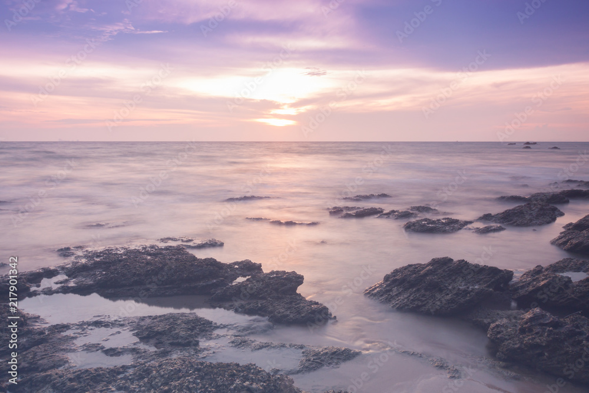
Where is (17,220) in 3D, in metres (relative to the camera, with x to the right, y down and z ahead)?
(-9.94, 0.87, 14.04)

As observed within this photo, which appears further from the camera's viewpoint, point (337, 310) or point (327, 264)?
point (327, 264)

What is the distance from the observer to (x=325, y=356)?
5184mm

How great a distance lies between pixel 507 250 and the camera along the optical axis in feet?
32.7

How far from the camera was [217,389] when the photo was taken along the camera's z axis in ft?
13.7

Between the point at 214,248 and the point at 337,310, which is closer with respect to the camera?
the point at 337,310

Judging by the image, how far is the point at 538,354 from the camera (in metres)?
5.03

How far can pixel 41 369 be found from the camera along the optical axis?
4.79 metres

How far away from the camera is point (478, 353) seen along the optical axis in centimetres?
543

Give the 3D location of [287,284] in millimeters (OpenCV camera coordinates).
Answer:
(-134, 1604, 7105)

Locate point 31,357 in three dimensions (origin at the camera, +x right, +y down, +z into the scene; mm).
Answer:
(-3336, 2040, 4965)

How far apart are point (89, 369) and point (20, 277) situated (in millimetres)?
4033

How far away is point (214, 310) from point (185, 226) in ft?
23.1

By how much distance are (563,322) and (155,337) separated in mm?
5596

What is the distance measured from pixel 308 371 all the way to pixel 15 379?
3.44 metres

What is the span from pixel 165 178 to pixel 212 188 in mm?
6876

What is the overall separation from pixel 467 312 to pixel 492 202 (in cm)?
1353

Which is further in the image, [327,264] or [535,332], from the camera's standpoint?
[327,264]

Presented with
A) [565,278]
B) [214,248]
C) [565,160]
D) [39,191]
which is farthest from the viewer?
[565,160]

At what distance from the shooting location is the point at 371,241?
11242 mm

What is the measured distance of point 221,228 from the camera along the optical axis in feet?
42.2

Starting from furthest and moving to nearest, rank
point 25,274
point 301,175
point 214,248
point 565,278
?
1. point 301,175
2. point 214,248
3. point 25,274
4. point 565,278

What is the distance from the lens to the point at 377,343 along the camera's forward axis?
18.7ft
